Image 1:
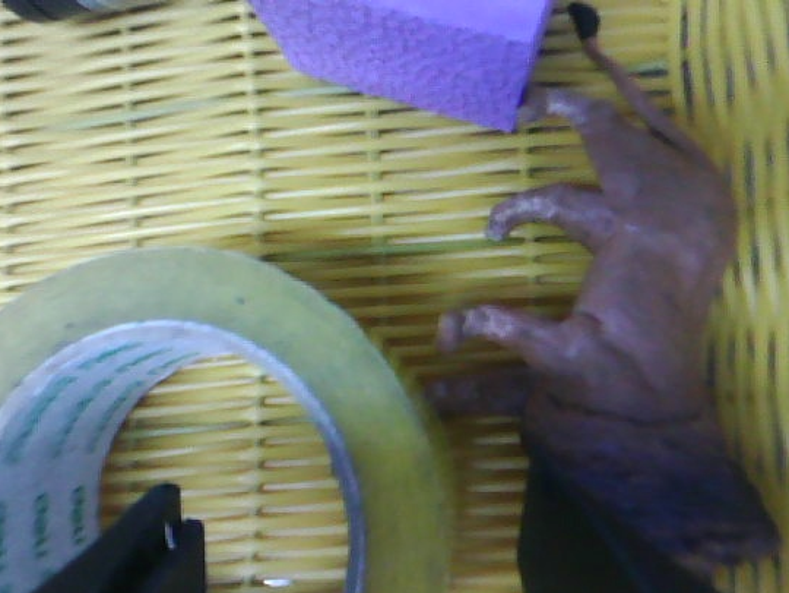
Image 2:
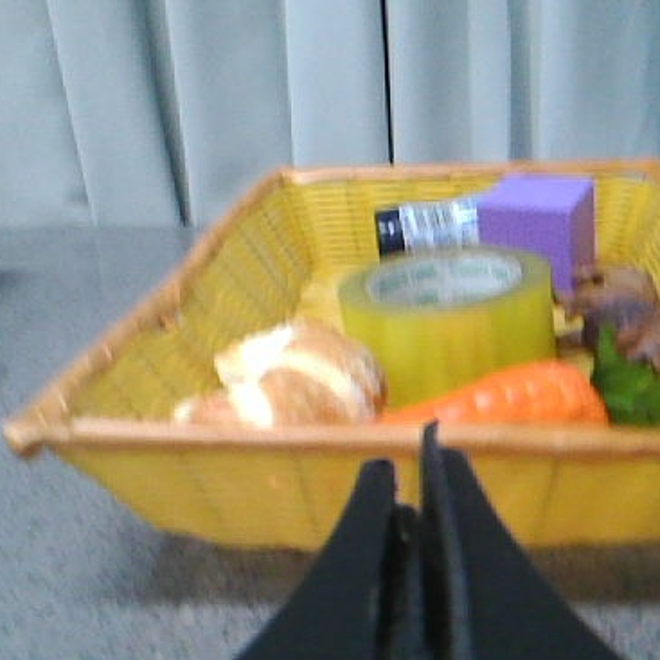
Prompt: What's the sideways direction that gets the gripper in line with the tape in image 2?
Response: right

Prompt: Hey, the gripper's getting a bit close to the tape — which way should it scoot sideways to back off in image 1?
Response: right

